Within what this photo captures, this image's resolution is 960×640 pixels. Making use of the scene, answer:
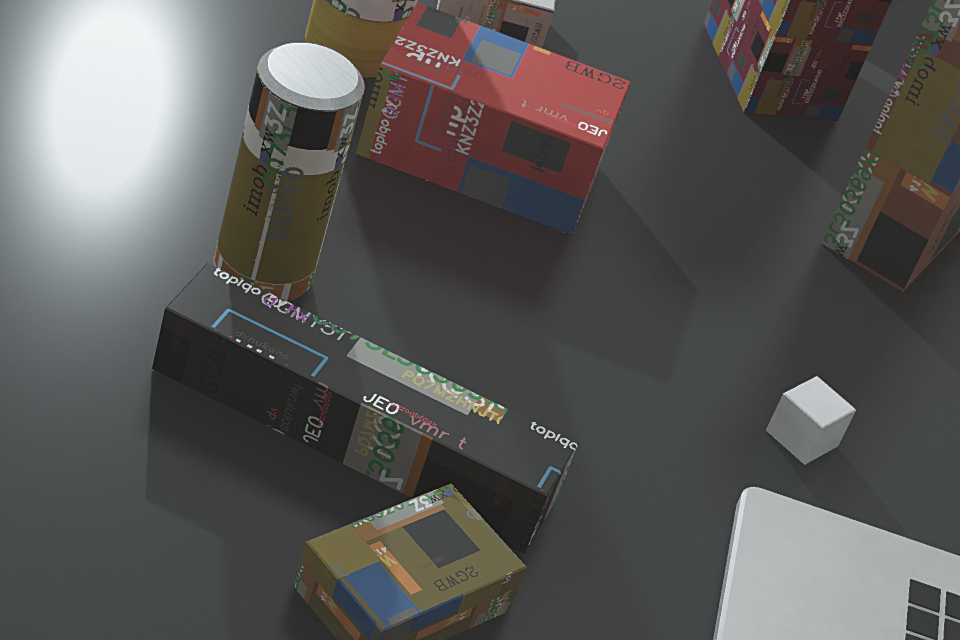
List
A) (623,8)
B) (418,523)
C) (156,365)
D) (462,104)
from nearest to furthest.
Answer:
(418,523) → (156,365) → (462,104) → (623,8)

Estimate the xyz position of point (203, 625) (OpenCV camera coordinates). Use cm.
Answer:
(-12.2, 13.5, 96.8)

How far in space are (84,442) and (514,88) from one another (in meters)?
0.340

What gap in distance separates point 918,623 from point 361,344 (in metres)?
0.303

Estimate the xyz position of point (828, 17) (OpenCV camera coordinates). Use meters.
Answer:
(0.214, -0.186, 1.349)

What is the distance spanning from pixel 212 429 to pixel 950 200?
45.6 centimetres

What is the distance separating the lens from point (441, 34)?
1.251m

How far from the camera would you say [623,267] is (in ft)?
4.062

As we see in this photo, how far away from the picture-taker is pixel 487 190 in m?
1.244

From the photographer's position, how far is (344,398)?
104.0cm

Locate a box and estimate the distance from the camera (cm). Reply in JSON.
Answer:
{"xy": [491, 117], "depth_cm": 121.4}

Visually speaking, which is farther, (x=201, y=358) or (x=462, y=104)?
(x=462, y=104)

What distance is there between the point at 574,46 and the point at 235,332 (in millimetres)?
428

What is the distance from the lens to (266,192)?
1.087 m

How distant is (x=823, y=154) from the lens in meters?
1.377

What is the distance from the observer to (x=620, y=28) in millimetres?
1428

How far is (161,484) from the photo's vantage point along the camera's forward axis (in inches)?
40.33

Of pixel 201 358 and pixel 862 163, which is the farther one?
pixel 862 163
